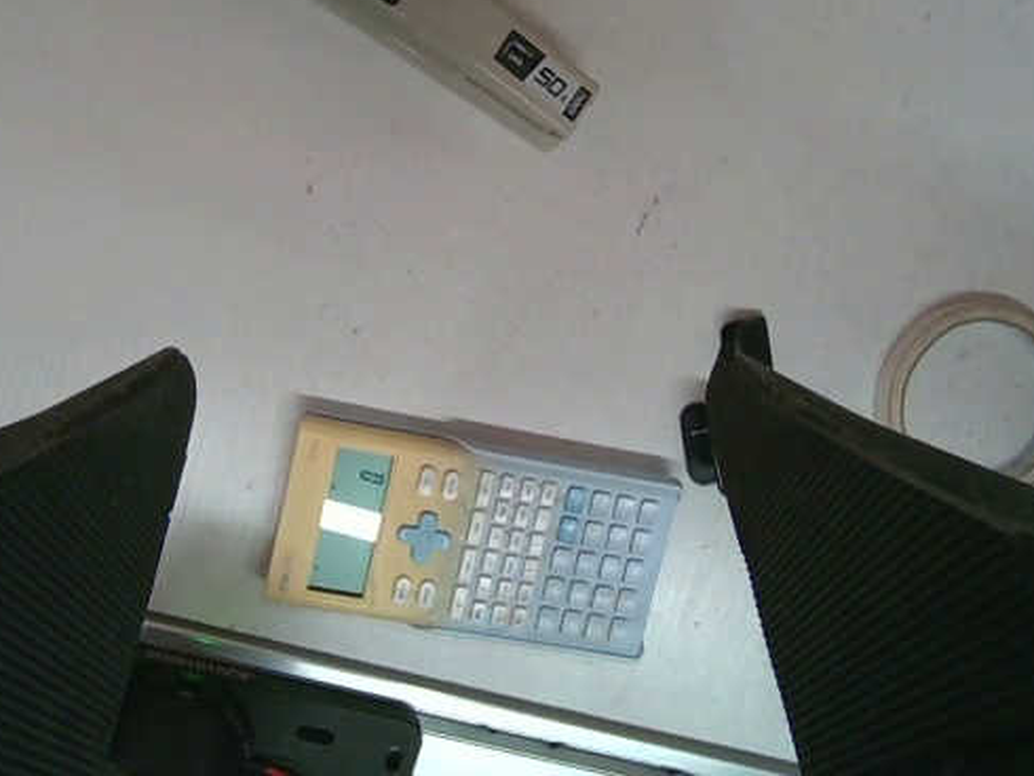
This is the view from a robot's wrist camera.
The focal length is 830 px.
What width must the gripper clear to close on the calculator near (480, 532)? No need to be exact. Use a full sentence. The calculator near (480, 532) has a width of 8 cm.
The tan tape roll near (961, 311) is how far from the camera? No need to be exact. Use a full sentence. Measured from the camera, the tan tape roll near (961, 311) is 37 cm away.
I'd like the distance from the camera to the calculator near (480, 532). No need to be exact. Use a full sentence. From where the picture was taken, the calculator near (480, 532) is about 34 cm away.
